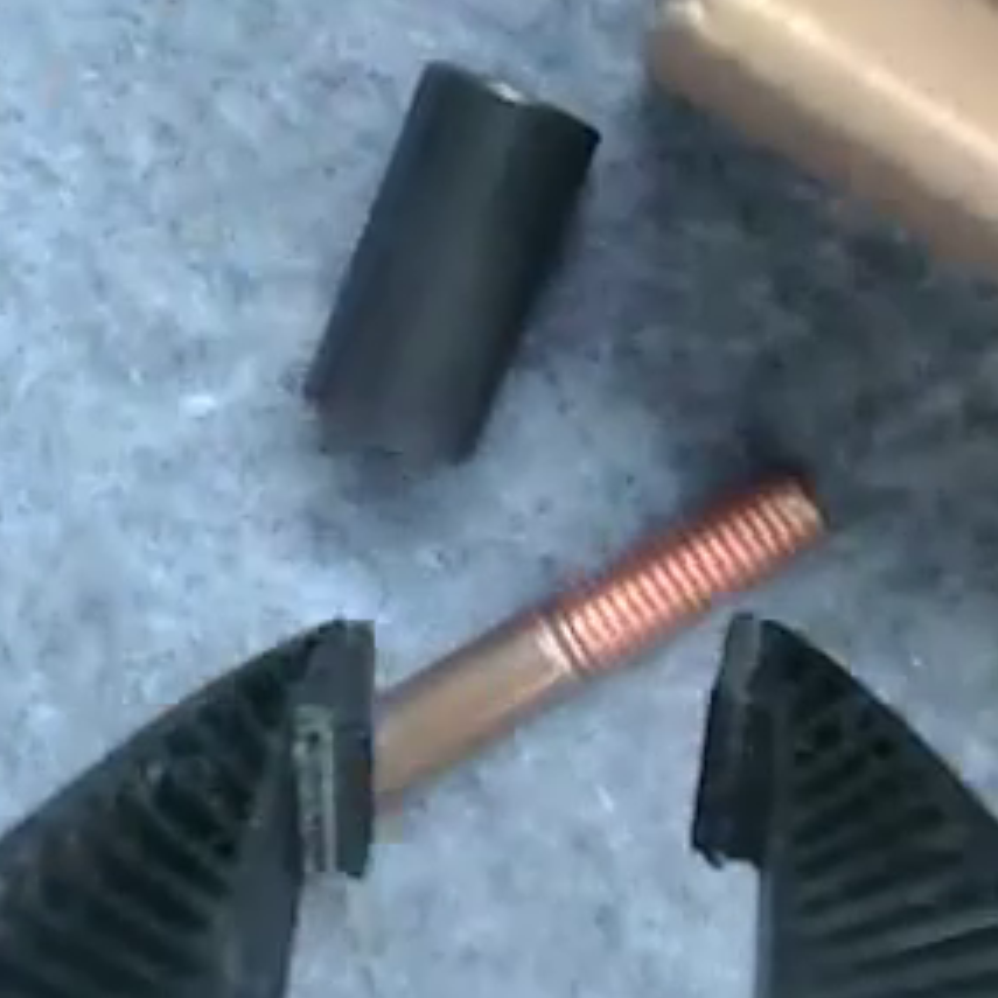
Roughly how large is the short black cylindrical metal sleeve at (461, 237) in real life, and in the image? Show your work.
Real span ≈ 3.5 cm
Opposite edges: (381, 451), (517, 91)
Span in the image = sqrt((517 - 381)^2 + (451 - 91)^2) = 385 px
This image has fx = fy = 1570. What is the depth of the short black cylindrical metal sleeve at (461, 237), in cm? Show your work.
Depth = focal length * real span / span in the image = 1570 * 3.5 / 385 = 14.3 cm
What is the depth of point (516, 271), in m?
0.14
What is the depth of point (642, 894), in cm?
16.3
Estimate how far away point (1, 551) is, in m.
0.17
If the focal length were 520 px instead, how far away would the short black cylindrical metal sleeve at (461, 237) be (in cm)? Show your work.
Depth = focal length * real span / span in the image = 520 * 3.5 / 385 = 4.7 cm
